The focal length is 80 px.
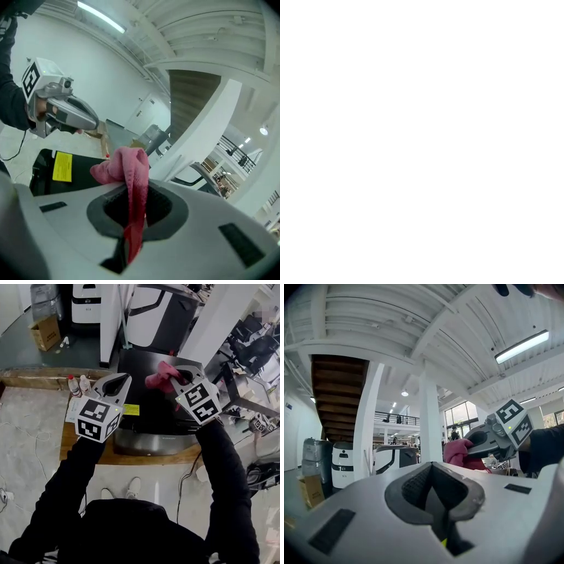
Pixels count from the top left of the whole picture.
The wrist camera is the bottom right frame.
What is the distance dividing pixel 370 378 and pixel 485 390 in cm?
315.1

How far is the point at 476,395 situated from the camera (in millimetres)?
2506

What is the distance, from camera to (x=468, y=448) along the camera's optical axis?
0.598 ft

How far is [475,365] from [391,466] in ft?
8.432

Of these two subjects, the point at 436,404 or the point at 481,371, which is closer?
the point at 436,404

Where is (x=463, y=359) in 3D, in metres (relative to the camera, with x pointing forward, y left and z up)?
(1.314, -0.792, 1.320)

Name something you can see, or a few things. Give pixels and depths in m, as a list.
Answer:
- cloth [457, 451]: 0.176 m

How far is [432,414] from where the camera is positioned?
1.168 meters

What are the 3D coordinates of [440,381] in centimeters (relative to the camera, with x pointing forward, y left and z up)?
(164.3, -35.2, 93.3)

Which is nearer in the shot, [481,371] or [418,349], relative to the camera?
[418,349]

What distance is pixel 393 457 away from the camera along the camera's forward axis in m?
1.213

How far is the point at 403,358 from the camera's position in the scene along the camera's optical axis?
113.2 cm

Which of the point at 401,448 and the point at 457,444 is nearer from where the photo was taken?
the point at 457,444

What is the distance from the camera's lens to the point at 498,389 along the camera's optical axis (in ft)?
6.859

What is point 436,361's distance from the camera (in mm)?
1424

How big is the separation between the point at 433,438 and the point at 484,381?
2170mm

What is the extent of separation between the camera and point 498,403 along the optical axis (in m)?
2.818

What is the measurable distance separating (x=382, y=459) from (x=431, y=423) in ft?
3.040
